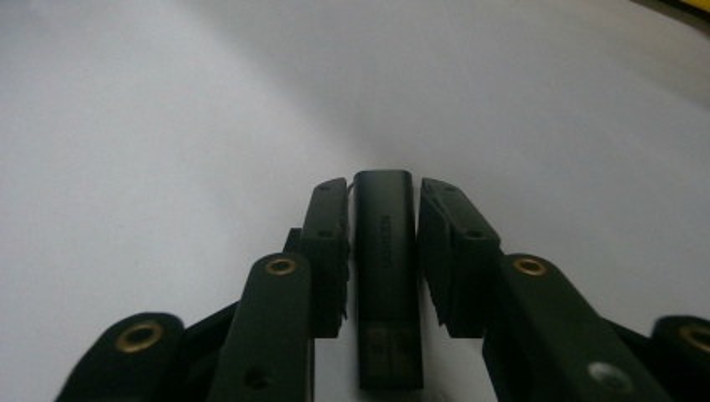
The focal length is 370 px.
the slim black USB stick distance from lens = 9 cm
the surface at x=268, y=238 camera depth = 11 cm
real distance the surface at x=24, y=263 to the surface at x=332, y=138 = 10 cm
